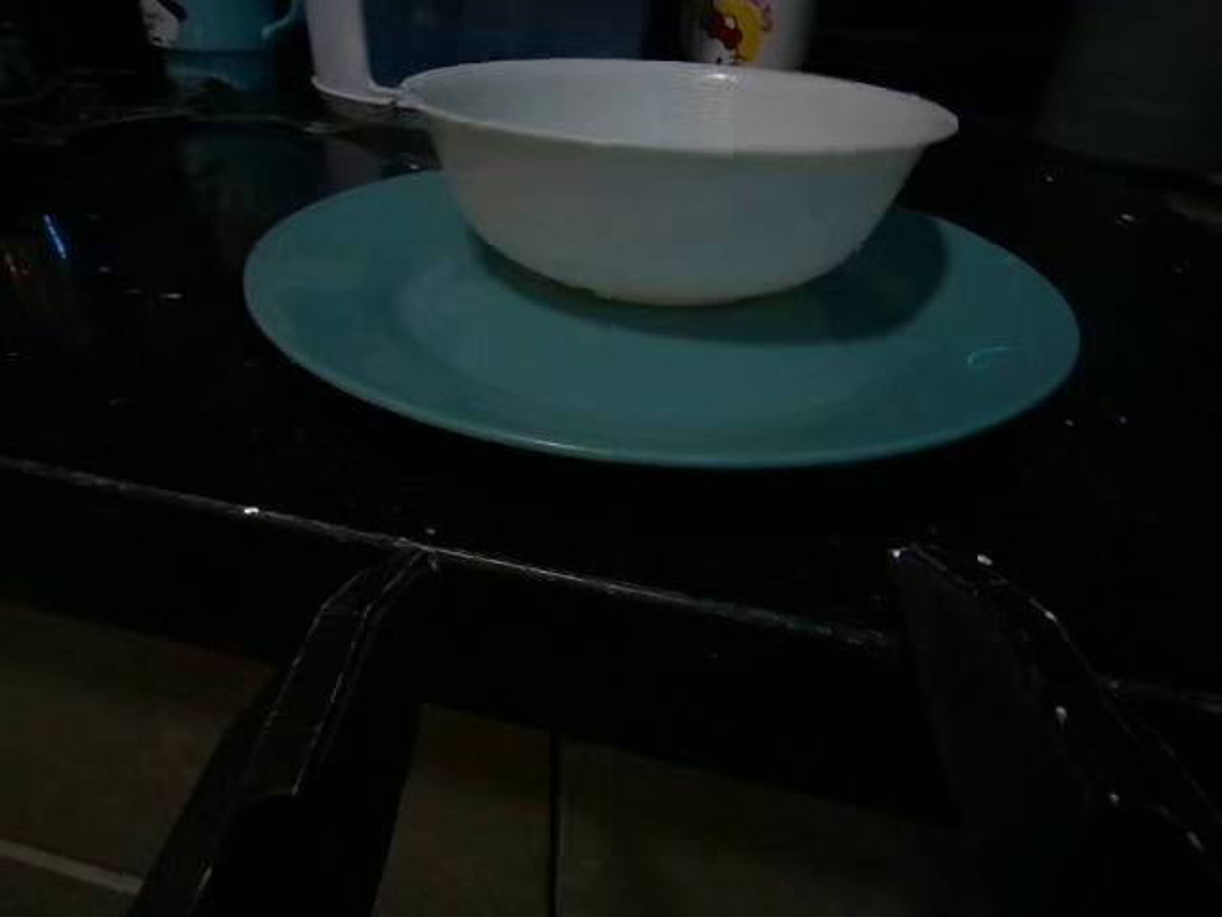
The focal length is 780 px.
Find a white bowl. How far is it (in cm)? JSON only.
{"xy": [634, 180], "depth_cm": 17.7}
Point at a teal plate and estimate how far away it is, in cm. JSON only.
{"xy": [936, 335], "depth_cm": 20.4}
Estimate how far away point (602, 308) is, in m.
0.224
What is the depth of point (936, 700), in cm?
9.2
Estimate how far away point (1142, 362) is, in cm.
21.8
